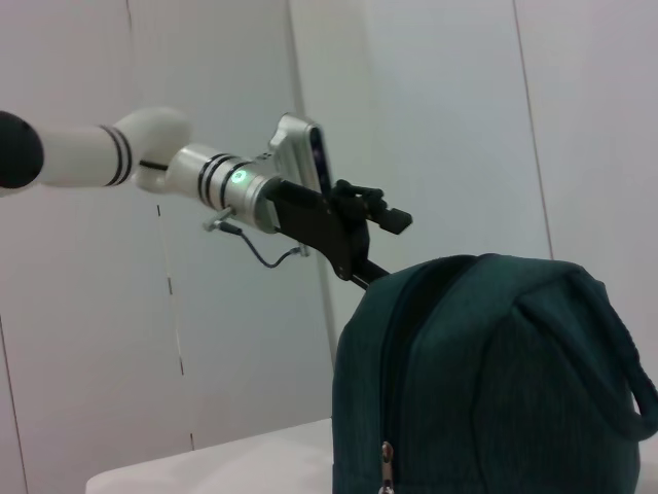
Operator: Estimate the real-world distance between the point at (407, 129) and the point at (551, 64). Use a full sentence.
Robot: The straight-line distance between the point at (407, 129) and the point at (551, 64) is 288 mm.
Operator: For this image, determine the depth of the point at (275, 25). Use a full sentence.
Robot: The estimated depth of the point at (275, 25) from the camera is 1265 mm.
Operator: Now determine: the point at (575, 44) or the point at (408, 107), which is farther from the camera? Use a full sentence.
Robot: When the point at (575, 44) and the point at (408, 107) are compared by camera distance, the farther is the point at (408, 107).
